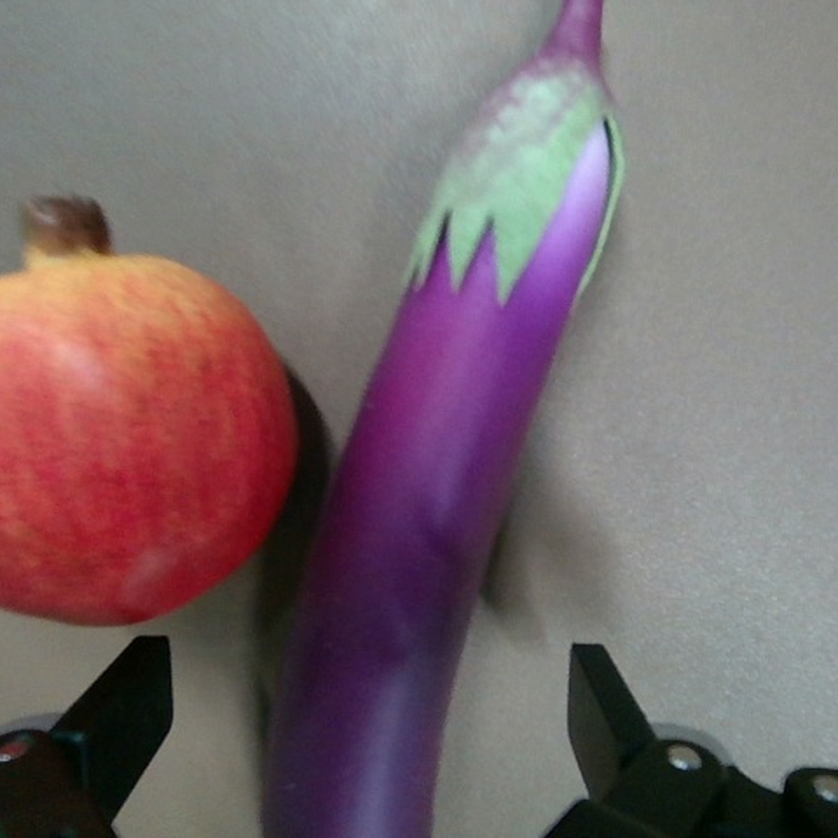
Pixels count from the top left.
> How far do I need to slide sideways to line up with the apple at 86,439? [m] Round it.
Taken left-right from the claw, the apple at 86,439 is located 0.04 meters left.
